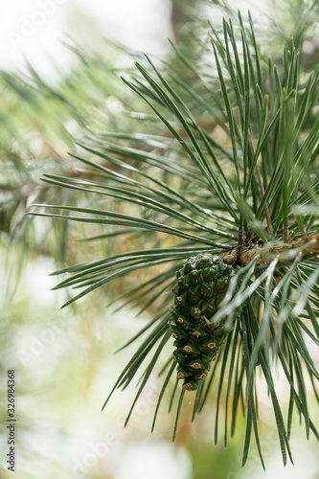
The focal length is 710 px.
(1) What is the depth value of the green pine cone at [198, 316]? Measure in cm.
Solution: 22.6
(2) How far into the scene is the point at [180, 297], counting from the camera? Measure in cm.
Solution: 22.8
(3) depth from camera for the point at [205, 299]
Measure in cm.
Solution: 22.8
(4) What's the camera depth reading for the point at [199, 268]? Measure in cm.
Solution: 23.1
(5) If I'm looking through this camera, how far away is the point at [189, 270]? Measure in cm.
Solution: 23.2
